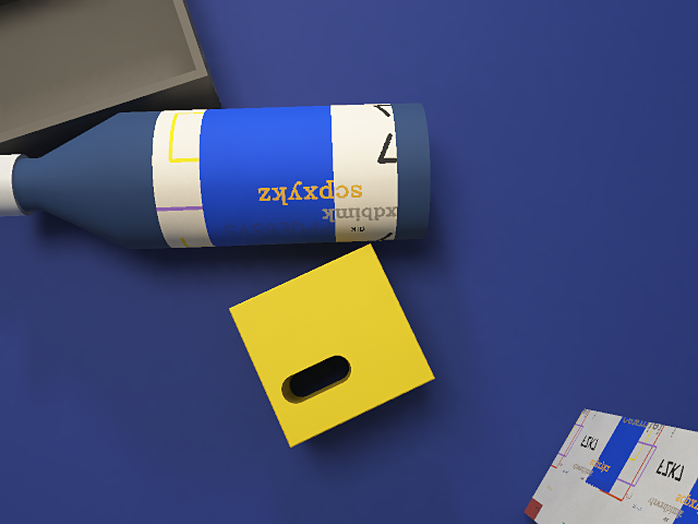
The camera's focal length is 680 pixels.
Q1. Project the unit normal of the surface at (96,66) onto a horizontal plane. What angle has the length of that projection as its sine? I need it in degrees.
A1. 0

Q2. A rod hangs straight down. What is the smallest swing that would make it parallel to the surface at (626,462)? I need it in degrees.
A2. 0

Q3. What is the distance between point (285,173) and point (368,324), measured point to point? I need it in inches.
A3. 3.1

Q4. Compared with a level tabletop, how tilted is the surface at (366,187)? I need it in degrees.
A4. 25

